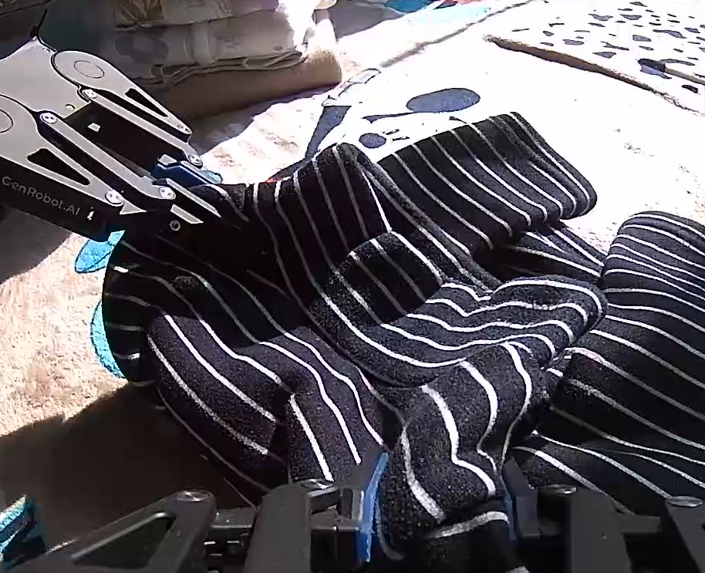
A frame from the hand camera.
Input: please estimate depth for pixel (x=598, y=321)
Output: About 222 mm.
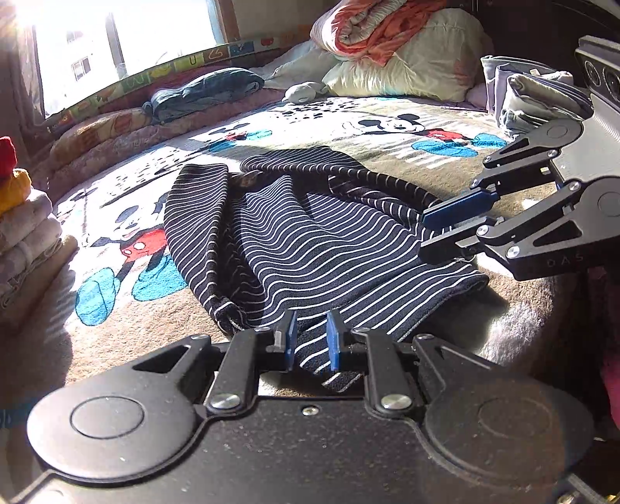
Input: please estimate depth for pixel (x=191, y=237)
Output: About 293 mm.
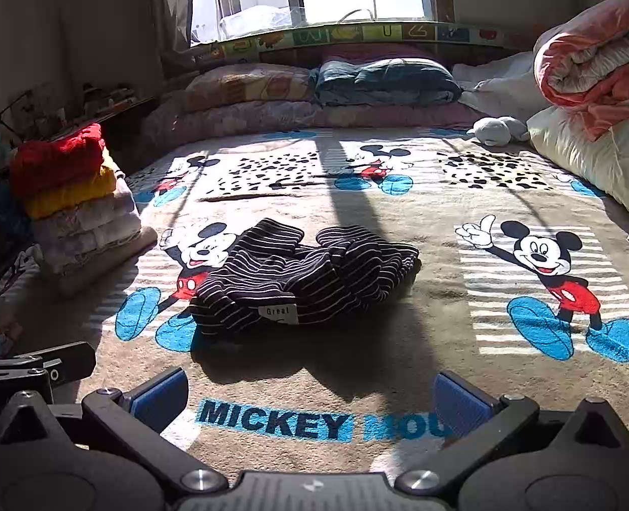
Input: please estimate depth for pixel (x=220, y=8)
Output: About 1662 mm.
